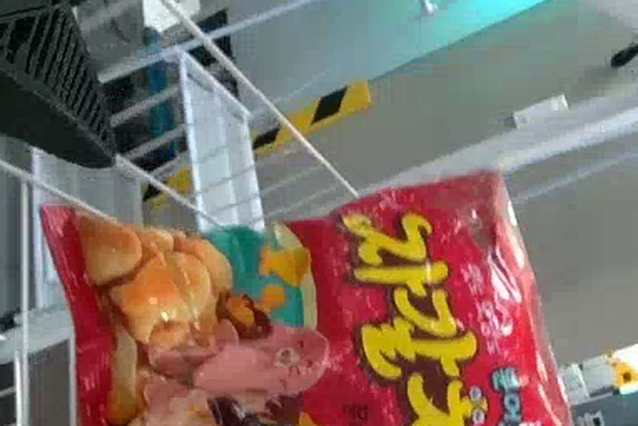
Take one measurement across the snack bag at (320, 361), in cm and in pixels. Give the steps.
True size: about 20.6 cm
Edges: (81, 405), (541, 322)
Apparent size = sqrt((541 - 81)^2 + (405 - 322)^2) = 467 px
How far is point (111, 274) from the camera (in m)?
0.278
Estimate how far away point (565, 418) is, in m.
0.306
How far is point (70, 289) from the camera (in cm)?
27.9
